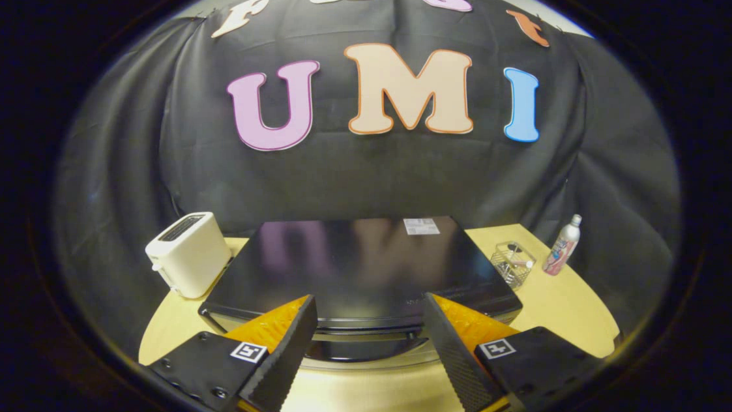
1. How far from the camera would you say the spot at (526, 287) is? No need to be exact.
37 cm.
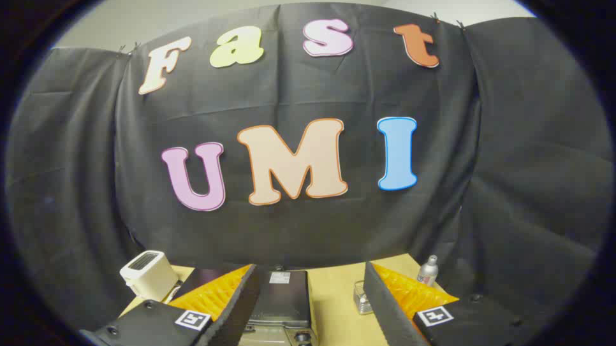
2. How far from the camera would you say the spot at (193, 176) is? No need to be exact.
74 cm.
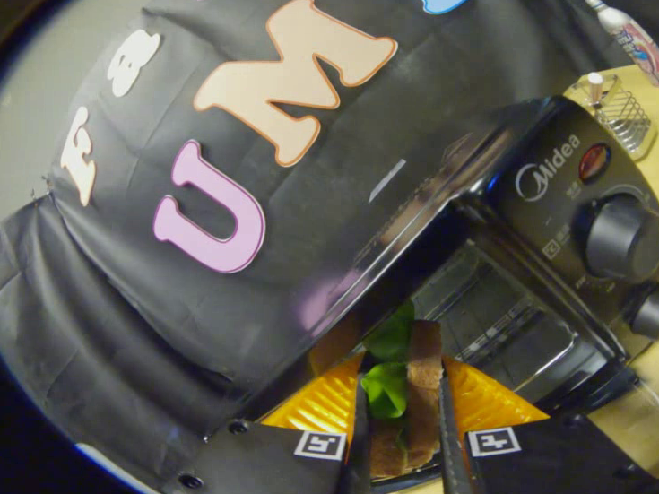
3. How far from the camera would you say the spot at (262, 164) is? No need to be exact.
60 cm.
